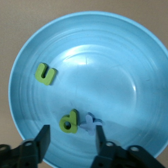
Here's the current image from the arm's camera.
The distance of the spot at pixel (138, 126) from the blue plate at (125, 69) is about 3 in.
From the viewpoint of this photo, the spot at pixel (15, 75) is 7 in away.
The distance separating the spot at pixel (70, 33) and the spot at pixel (15, 75) is roughly 3 in.
From where the picture was taken, the blue plate at (125, 69) is about 7 in away.
Measured from the camera, the spot at pixel (138, 126) is 7 in away.
Given the spot at pixel (70, 33) and the spot at pixel (42, 151), the farther one from the lens is the spot at pixel (70, 33).
